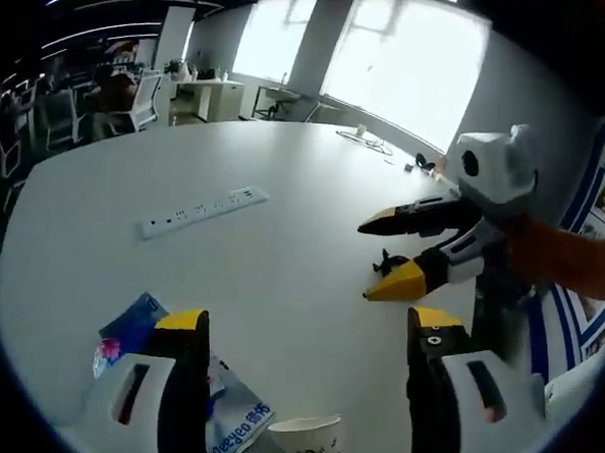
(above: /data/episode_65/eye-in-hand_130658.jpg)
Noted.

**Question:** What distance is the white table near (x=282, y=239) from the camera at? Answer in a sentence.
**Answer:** Relative to the camera, the white table near (x=282, y=239) sits at a depth of 40.6cm.

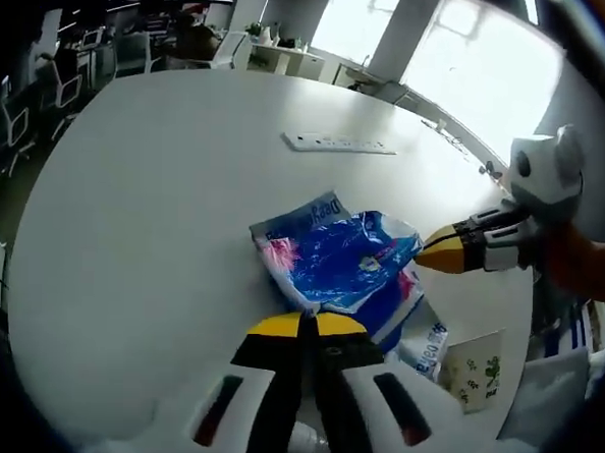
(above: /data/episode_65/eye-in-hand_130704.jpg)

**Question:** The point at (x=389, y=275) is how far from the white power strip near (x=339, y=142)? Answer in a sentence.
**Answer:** The direct distance between the white power strip near (x=339, y=142) and the point at (x=389, y=275) works out to 32.1cm.

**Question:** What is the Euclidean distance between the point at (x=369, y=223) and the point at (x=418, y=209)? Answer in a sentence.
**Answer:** The distance from the point at (x=369, y=223) to the point at (x=418, y=209) is 21.1cm.

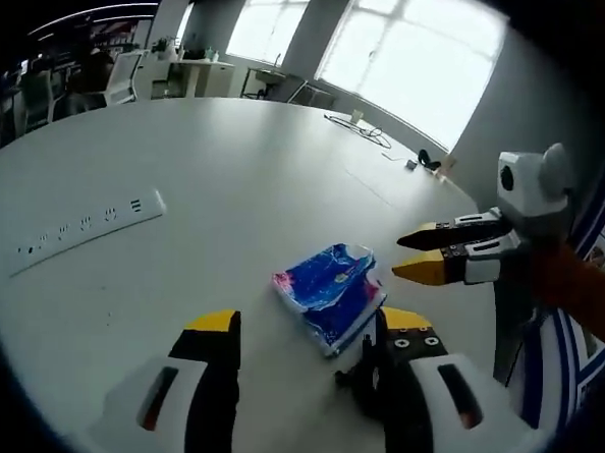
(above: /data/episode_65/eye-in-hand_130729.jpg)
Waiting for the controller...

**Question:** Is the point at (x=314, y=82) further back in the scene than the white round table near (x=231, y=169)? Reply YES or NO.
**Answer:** YES

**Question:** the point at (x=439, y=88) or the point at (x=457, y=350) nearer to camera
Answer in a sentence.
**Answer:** Of the point at (x=439, y=88) and the point at (x=457, y=350), the one in front from the camera's view is the point at (x=457, y=350).

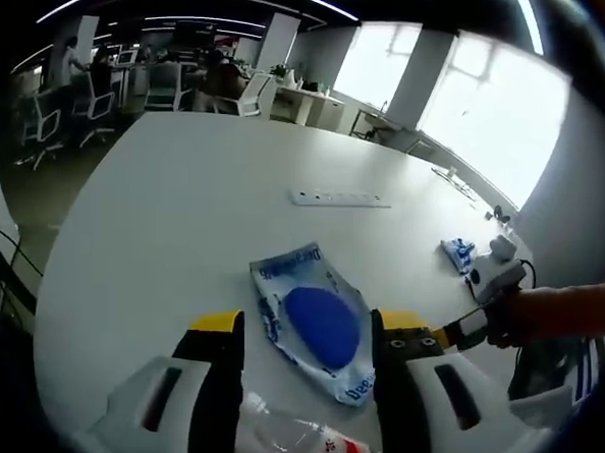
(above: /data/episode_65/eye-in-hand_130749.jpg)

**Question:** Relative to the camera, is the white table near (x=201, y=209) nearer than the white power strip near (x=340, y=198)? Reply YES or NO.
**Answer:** YES

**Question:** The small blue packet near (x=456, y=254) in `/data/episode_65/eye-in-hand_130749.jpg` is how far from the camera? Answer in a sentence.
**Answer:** Looking through the camera, the small blue packet near (x=456, y=254) in `/data/episode_65/eye-in-hand_130749.jpg` is about 43.0cm away.

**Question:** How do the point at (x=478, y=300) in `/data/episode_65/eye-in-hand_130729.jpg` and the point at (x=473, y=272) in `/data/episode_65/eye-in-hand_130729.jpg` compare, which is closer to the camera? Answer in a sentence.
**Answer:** Checking the point at (x=478, y=300) in `/data/episode_65/eye-in-hand_130729.jpg` against the point at (x=473, y=272) in `/data/episode_65/eye-in-hand_130729.jpg`, the one with less depth is the point at (x=473, y=272) in `/data/episode_65/eye-in-hand_130729.jpg`.

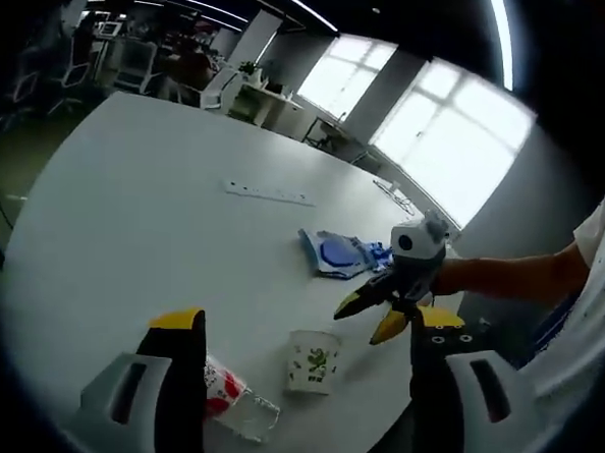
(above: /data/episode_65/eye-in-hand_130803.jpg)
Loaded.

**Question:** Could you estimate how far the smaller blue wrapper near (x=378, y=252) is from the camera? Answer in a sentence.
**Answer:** The distance between the lens and the smaller blue wrapper near (x=378, y=252) is 59.6cm.

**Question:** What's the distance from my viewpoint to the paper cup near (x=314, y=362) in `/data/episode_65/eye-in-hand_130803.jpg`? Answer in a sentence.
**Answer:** From the lens, the paper cup near (x=314, y=362) in `/data/episode_65/eye-in-hand_130803.jpg` is about 21.5cm away.

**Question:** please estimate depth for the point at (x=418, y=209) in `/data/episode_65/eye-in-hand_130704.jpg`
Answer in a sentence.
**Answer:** The distance between the lens and the point at (x=418, y=209) in `/data/episode_65/eye-in-hand_130704.jpg` is 33.5cm.

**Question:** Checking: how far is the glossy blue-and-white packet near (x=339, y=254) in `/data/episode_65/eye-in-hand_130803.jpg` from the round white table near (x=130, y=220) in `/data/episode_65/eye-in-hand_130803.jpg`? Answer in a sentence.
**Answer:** Taking depth into account, the glossy blue-and-white packet near (x=339, y=254) in `/data/episode_65/eye-in-hand_130803.jpg` and the round white table near (x=130, y=220) in `/data/episode_65/eye-in-hand_130803.jpg` are 44.4cm apart.

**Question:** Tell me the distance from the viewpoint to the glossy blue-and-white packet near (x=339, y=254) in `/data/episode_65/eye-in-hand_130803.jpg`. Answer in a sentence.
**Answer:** The glossy blue-and-white packet near (x=339, y=254) in `/data/episode_65/eye-in-hand_130803.jpg` lies at roughly 50.4cm from the camera.

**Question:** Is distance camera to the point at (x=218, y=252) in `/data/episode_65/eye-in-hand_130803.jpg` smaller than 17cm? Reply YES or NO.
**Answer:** NO

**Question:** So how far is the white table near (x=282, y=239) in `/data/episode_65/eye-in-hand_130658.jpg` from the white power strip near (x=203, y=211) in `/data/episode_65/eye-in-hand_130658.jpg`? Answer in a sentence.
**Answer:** The 3D distance between the white table near (x=282, y=239) in `/data/episode_65/eye-in-hand_130658.jpg` and the white power strip near (x=203, y=211) in `/data/episode_65/eye-in-hand_130658.jpg` comes to 17.0cm.

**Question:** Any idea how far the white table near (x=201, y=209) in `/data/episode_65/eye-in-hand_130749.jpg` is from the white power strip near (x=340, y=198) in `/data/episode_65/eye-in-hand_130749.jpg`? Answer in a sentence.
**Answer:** The vector from the white table near (x=201, y=209) in `/data/episode_65/eye-in-hand_130749.jpg` to the white power strip near (x=340, y=198) in `/data/episode_65/eye-in-hand_130749.jpg` has a length of 31.1cm.

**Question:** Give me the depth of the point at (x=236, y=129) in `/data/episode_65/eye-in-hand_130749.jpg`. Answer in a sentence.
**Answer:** The point at (x=236, y=129) in `/data/episode_65/eye-in-hand_130749.jpg` appears at a camera distance of 65.1cm.

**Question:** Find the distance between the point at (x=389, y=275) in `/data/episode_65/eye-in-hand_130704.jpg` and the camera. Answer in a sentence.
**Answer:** The range from the camera to the point at (x=389, y=275) in `/data/episode_65/eye-in-hand_130704.jpg` is 15.0cm.

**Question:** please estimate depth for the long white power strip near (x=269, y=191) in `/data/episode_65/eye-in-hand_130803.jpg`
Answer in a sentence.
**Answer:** The camera is separated from the long white power strip near (x=269, y=191) in `/data/episode_65/eye-in-hand_130803.jpg` by 57.7cm.

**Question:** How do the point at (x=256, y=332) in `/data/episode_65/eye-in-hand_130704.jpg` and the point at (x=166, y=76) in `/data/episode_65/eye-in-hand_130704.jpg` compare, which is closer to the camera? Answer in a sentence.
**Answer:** Of the point at (x=166, y=76) in `/data/episode_65/eye-in-hand_130704.jpg` and the point at (x=256, y=332) in `/data/episode_65/eye-in-hand_130704.jpg`, the one nearer the lens is the point at (x=256, y=332) in `/data/episode_65/eye-in-hand_130704.jpg`.

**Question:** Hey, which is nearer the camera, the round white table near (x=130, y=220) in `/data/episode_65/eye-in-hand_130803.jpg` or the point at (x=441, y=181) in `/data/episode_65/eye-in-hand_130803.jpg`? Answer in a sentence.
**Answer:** Between the round white table near (x=130, y=220) in `/data/episode_65/eye-in-hand_130803.jpg` and the point at (x=441, y=181) in `/data/episode_65/eye-in-hand_130803.jpg`, the one that comes first in depth is the round white table near (x=130, y=220) in `/data/episode_65/eye-in-hand_130803.jpg`.

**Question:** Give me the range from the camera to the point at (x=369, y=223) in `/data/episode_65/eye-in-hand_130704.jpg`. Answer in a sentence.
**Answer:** From where the picture was taken, the point at (x=369, y=223) in `/data/episode_65/eye-in-hand_130704.jpg` is about 18.5cm away.

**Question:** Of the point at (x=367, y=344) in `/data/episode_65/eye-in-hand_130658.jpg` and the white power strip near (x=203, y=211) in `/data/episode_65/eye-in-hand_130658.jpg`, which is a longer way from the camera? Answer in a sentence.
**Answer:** Of the point at (x=367, y=344) in `/data/episode_65/eye-in-hand_130658.jpg` and the white power strip near (x=203, y=211) in `/data/episode_65/eye-in-hand_130658.jpg`, the one with the larger depth is the white power strip near (x=203, y=211) in `/data/episode_65/eye-in-hand_130658.jpg`.

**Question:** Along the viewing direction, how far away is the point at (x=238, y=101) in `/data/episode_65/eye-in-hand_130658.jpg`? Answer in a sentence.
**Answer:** The distance between the lens and the point at (x=238, y=101) in `/data/episode_65/eye-in-hand_130658.jpg` is 287.4cm.

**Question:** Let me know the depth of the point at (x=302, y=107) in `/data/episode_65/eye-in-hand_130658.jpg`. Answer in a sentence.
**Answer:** From where the picture was taken, the point at (x=302, y=107) in `/data/episode_65/eye-in-hand_130658.jpg` is about 145.5cm away.

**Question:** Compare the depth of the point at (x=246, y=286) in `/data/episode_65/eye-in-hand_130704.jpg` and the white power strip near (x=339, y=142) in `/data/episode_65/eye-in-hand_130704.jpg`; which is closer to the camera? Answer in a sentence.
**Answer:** Of the point at (x=246, y=286) in `/data/episode_65/eye-in-hand_130704.jpg` and the white power strip near (x=339, y=142) in `/data/episode_65/eye-in-hand_130704.jpg`, the shallower in depth is the point at (x=246, y=286) in `/data/episode_65/eye-in-hand_130704.jpg`.

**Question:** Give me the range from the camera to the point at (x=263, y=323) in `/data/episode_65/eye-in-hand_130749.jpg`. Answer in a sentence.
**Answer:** The camera's distance to the point at (x=263, y=323) in `/data/episode_65/eye-in-hand_130749.jpg` comes out to 22.1cm.

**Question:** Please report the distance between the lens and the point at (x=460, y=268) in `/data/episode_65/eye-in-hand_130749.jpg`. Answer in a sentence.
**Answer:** Measured from the camera, the point at (x=460, y=268) in `/data/episode_65/eye-in-hand_130749.jpg` is 41.7cm away.

